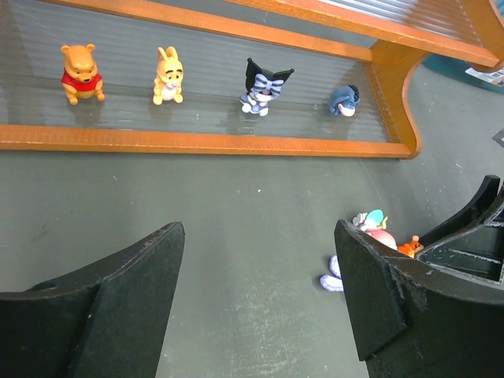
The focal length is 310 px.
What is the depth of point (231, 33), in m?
0.39
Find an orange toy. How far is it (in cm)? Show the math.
Pixel: (81, 80)
Edge pixels: (75, 45), (84, 98)
Size in the image = √((84 − 75)² + (98 − 45)²) = 54 px
Real size ≈ 4.6 cm
Depth = focal length × real size ÷ size in the image = 310 × 4.6 ÷ 54 = 26.4 cm
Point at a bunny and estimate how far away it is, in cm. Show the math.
Pixel: (170, 74)
Edge pixels: (167, 100), (169, 46)
Size in the image = √((169 − 167)² + (100 − 46)²) = 54 px
Real size ≈ 5.0 cm
Depth = focal length × real size ÷ size in the image = 310 × 5.0 ÷ 54 = 28.7 cm
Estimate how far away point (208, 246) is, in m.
0.29
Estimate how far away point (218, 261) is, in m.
0.29
